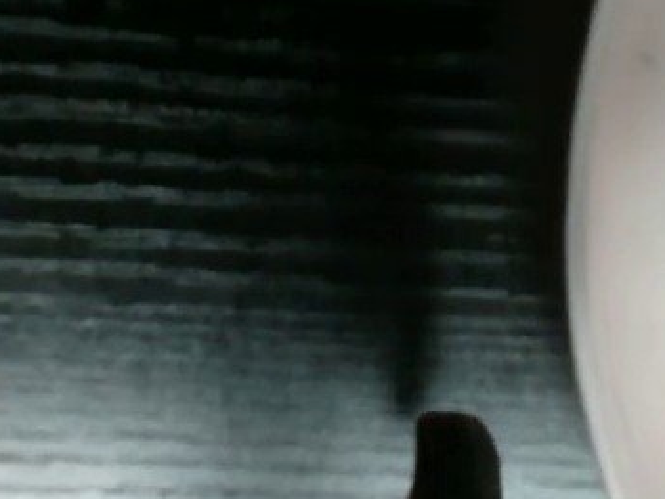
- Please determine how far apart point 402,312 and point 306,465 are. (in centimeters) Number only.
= 2
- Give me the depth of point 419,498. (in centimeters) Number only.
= 9
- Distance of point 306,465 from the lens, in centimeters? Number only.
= 14
